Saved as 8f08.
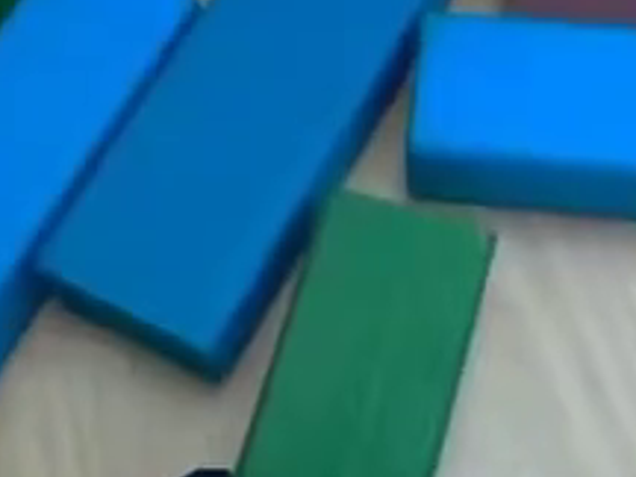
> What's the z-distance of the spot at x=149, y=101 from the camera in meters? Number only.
0.147
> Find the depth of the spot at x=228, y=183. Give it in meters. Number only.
0.140
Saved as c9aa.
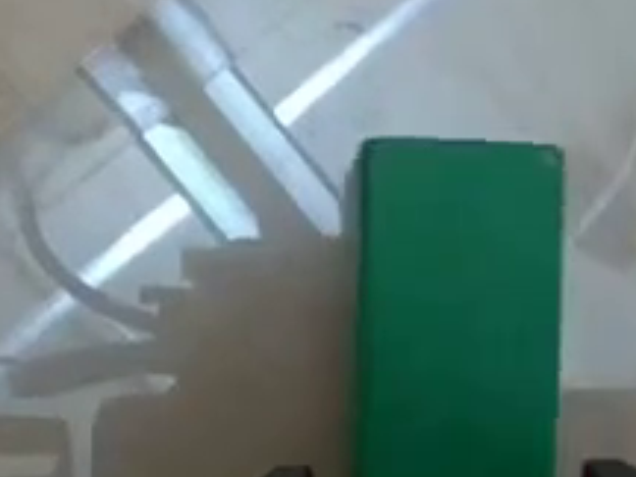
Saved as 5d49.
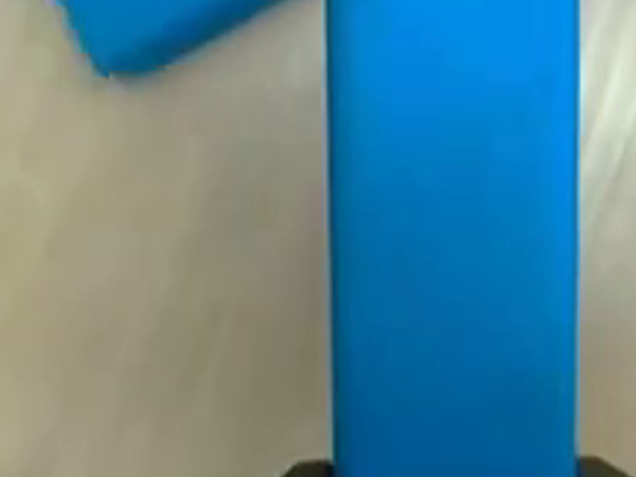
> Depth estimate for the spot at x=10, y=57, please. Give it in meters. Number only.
0.141
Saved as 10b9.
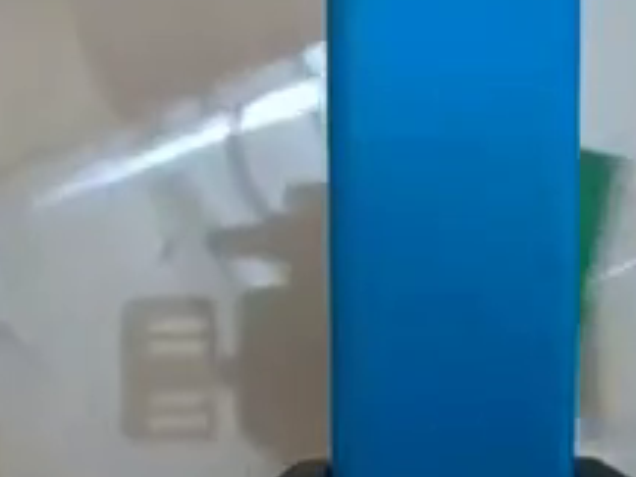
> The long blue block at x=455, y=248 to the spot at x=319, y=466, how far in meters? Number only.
0.030
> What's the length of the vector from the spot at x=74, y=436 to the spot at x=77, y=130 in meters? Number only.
0.063
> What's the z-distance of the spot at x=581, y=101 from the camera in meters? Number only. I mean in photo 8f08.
0.139
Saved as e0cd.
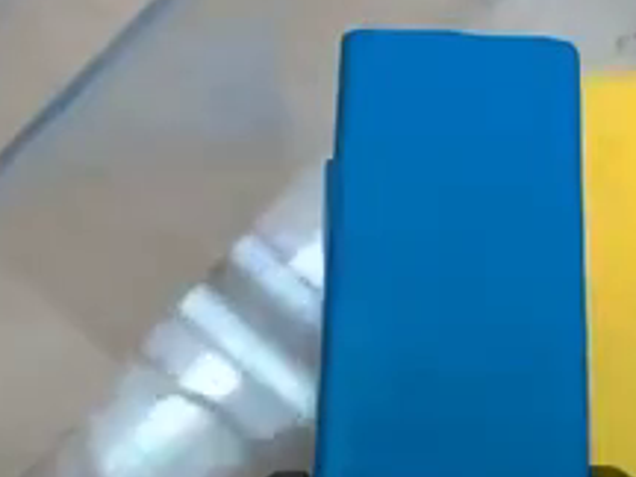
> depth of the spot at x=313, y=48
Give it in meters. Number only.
0.217
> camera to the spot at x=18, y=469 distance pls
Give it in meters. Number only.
0.194
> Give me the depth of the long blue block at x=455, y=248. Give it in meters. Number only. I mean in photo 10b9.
0.091
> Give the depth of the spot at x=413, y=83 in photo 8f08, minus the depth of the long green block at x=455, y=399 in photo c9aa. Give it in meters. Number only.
0.035
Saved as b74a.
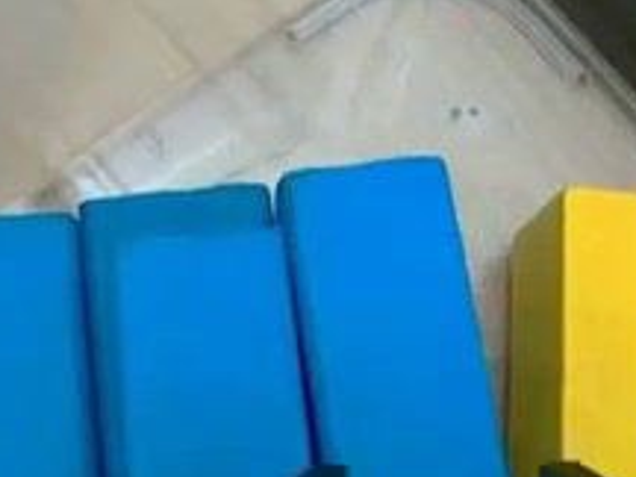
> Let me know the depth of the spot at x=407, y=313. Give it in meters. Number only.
0.132
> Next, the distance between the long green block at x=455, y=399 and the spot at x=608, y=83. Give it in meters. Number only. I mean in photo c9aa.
0.053
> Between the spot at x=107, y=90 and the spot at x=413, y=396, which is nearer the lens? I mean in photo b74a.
spot at x=413, y=396
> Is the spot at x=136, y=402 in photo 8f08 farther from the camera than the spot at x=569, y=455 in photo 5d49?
Yes.
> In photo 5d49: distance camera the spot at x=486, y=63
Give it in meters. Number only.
0.090
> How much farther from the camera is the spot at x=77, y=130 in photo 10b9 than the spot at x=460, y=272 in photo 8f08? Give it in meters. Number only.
0.067
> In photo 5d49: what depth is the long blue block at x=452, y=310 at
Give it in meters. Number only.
0.090
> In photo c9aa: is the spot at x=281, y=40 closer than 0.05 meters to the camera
No.
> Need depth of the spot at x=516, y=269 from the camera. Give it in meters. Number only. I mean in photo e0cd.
0.103
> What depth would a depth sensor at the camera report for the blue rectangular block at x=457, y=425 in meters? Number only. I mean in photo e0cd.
0.096
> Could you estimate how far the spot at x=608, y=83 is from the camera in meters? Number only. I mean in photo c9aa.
0.134
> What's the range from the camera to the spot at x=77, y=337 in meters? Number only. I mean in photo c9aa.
0.127
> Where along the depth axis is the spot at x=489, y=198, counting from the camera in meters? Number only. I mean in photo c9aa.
0.111
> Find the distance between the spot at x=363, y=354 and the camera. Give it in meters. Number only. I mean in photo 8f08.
0.128
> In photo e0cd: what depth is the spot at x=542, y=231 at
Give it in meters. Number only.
0.104
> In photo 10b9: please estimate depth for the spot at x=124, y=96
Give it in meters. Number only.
0.199
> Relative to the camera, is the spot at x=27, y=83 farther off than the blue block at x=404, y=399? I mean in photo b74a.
Yes.
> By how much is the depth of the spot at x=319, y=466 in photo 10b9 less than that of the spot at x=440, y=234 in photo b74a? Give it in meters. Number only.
0.033
